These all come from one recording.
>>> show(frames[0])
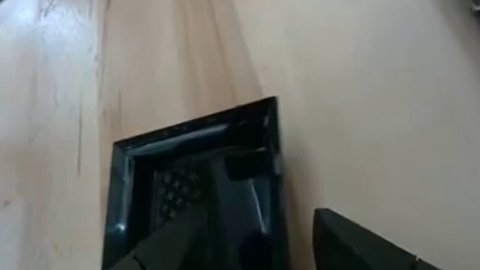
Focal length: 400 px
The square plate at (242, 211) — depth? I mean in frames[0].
10.9 centimetres
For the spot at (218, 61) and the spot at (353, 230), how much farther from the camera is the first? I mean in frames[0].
6.3 centimetres
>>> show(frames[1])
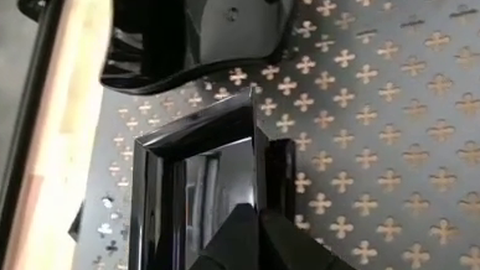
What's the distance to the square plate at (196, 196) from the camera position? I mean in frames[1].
15.2 centimetres
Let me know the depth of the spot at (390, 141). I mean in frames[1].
14.9 centimetres
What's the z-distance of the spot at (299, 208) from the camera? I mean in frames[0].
11.4 centimetres
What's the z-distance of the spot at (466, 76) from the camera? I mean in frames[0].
10.7 centimetres
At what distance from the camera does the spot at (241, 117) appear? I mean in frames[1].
13.9 centimetres
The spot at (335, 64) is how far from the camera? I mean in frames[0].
12.8 centimetres
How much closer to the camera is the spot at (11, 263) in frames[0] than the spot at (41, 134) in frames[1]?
36.0 centimetres
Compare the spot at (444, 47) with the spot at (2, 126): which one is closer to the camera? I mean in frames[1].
the spot at (444, 47)
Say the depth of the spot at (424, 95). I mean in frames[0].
11.1 centimetres
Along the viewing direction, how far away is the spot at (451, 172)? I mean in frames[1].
13.5 centimetres
